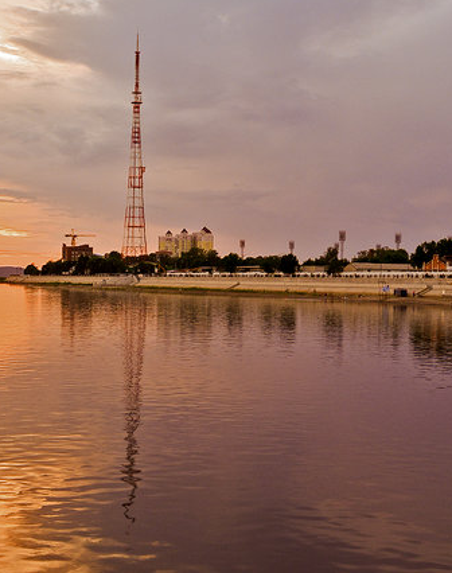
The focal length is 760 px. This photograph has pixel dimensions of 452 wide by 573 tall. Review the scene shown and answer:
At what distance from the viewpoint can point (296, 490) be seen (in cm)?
1645

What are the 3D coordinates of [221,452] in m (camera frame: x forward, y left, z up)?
(19.71, 0.12, -4.41)

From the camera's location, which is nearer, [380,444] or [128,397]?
[380,444]

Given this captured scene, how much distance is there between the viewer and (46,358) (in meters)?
40.7

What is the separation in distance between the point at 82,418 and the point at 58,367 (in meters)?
13.3

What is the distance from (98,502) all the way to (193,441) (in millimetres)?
6049

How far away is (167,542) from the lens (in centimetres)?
1282

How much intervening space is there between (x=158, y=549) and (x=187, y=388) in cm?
1855

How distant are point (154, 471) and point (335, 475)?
171 inches

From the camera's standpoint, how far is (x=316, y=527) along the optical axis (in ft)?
45.6

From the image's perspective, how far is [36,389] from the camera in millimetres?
29665

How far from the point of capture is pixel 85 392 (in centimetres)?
2940

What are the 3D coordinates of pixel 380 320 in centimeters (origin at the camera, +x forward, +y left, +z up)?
(7801, -1578, -366)

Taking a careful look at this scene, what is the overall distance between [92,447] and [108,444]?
0.53m

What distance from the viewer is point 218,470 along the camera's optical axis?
17992 mm

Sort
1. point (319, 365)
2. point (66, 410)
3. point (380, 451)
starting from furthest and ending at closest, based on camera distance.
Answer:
point (319, 365)
point (66, 410)
point (380, 451)

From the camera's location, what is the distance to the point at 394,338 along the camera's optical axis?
5767cm

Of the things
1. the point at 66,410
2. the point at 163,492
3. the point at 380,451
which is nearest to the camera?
the point at 163,492

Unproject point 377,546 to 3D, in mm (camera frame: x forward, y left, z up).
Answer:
(12951, -2666, -4582)

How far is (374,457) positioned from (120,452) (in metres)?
6.70

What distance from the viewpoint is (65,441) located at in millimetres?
20523

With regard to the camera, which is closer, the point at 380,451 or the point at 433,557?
the point at 433,557

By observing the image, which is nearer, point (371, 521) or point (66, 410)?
point (371, 521)
